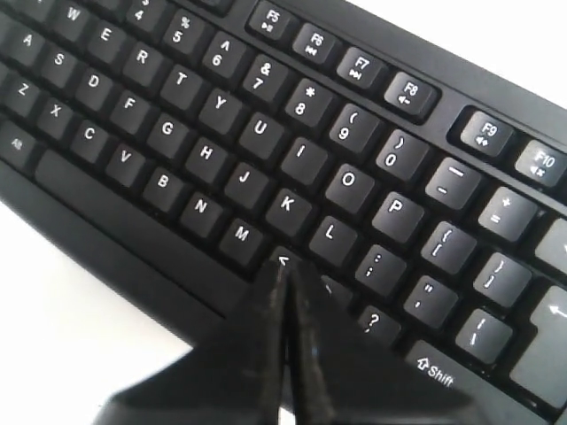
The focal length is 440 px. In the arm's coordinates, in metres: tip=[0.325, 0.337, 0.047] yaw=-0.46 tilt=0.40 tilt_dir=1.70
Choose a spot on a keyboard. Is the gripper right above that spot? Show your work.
Keyboard: pixel (190, 143)
Spot straight below the gripper: (310, 284)
Gap right in the image ~ -0.049 m
Gap up in the image ~ 0.050 m
Image right, in the arm's axes = (cos(yaw), sin(yaw)) = (cos(-0.46), sin(-0.46)) = (0.896, -0.444)
Image up, in the arm's axes = (-sin(yaw), cos(yaw)) = (0.444, 0.896)
Move = gap right * image right + gap up * image up = -0.049 * (0.896, -0.444) + 0.050 * (0.444, 0.896) = (-0.022, 0.067) m
Target = tip + move = (0.325, 0.337) + (-0.022, 0.067) = (0.303, 0.404) m
Distance to move = sqrt((-0.022)**2 + 0.067**2) = 0.071 m
Lined up (within 0.02 m)? 0.071 >= 0.02, so no
